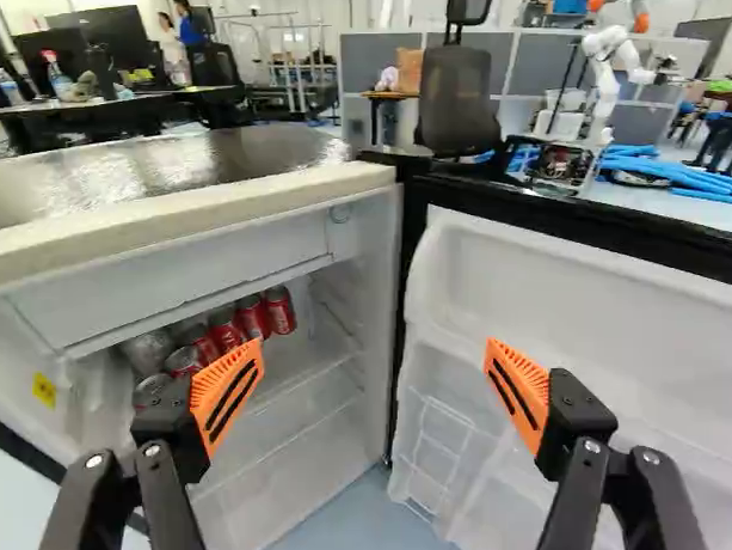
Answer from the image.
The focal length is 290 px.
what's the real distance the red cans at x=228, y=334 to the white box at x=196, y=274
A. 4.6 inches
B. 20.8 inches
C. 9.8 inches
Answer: C.
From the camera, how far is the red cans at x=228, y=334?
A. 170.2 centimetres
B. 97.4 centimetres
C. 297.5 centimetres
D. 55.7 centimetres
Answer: D.
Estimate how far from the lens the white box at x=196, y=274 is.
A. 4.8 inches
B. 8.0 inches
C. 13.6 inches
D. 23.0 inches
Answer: C.
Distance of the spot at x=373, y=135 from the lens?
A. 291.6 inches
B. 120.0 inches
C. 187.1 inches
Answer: B.
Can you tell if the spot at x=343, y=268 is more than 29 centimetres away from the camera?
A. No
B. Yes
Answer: B.
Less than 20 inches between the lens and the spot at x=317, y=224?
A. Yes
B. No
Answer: A.
